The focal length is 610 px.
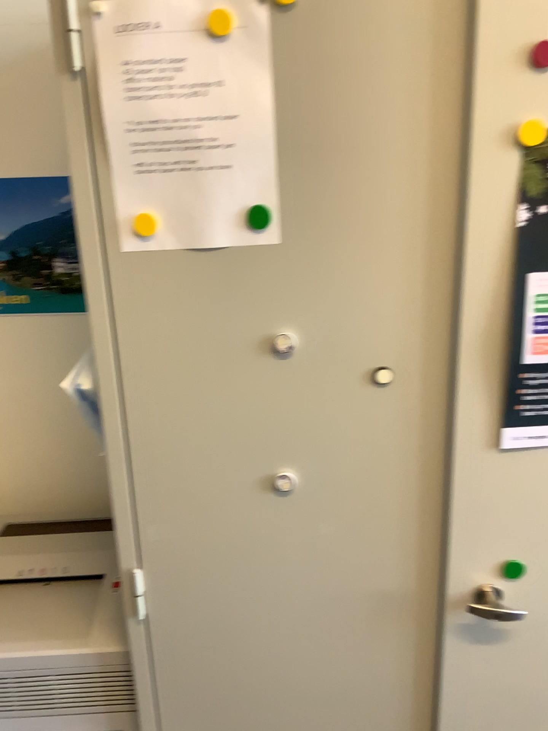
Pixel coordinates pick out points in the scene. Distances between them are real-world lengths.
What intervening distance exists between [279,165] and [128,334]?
305 mm

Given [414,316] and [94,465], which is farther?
[94,465]

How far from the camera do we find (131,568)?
37.5 inches

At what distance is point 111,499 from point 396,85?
2.31 feet

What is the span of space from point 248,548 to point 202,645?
20 cm

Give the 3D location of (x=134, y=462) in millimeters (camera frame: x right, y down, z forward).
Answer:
(-206, 156, 902)

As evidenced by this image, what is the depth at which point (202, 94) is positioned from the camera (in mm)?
752

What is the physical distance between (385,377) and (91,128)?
0.51 m

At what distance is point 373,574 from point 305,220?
0.55 metres

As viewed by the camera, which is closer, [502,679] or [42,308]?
[502,679]

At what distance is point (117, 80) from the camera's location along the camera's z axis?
744mm

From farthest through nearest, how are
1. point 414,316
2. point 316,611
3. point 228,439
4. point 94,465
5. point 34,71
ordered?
point 94,465 > point 34,71 > point 316,611 > point 228,439 > point 414,316

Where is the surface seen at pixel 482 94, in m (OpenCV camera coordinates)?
(0.25, -0.31, 0.72)

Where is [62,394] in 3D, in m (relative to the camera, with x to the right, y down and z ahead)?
(-0.49, 0.08, 1.41)

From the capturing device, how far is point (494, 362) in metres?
0.81

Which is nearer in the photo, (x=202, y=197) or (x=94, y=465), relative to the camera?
(x=202, y=197)

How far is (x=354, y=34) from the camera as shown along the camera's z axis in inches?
28.6

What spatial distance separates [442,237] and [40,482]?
1.14 m

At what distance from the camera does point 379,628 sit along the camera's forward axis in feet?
3.21

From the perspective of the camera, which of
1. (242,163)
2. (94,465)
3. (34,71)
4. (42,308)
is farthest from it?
(94,465)

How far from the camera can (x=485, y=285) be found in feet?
2.57

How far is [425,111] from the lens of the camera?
2.45 feet

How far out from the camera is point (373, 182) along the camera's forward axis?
2.55 feet
